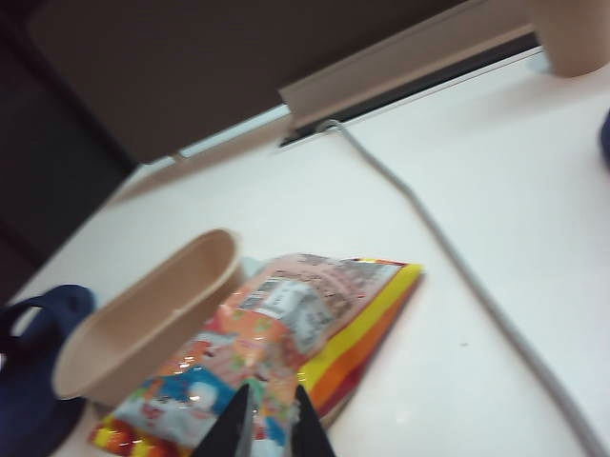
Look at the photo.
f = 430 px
Query: Compute the lateral displacement of the beige paper cup at (121,343) from the center of the fingertips.
Result: Left 0.178 meters.
Query: The blue slipper at (36,421), left or right of the fingertips, and how much?
Result: Left 0.232 meters.
Query: Approach-axis distance from fingertips to the blue slipper at (36,421), please.
Result: 0.165 meters.
Query: Am I supposed to move up or down in my camera frame to point at the blue slipper at (36,421)?
Result: Down.
Query: Along the direction of approach, how far does the beige paper cup at (121,343) lie ahead of the tips?
Result: 0.233 meters.
